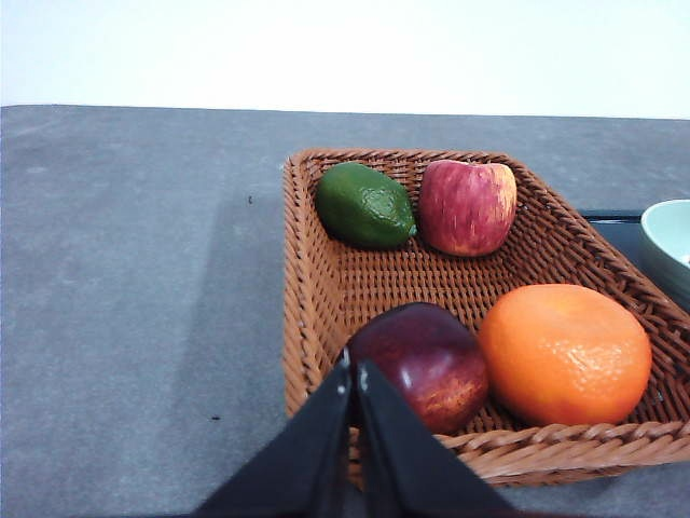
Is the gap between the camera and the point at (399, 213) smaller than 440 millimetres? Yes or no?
yes
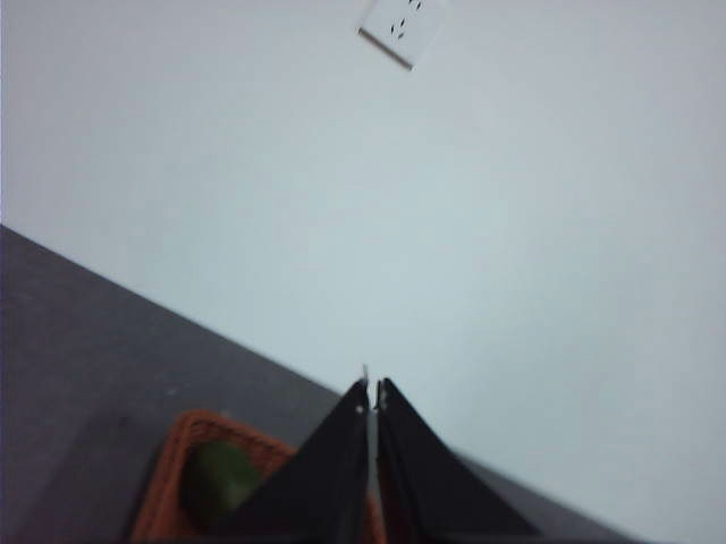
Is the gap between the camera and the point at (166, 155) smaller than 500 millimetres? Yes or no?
no
